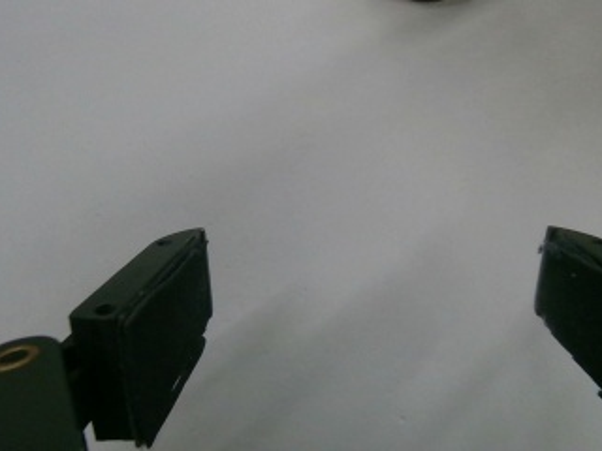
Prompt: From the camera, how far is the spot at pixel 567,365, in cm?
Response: 11.6 cm.

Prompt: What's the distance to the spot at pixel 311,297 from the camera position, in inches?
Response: 5.2 in.

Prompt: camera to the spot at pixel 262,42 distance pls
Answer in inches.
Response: 7.9 in.

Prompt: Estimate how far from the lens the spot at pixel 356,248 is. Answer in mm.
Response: 140 mm.

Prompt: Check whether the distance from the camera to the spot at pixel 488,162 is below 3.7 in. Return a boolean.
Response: False

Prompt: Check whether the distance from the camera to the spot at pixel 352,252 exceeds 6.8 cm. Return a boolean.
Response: True

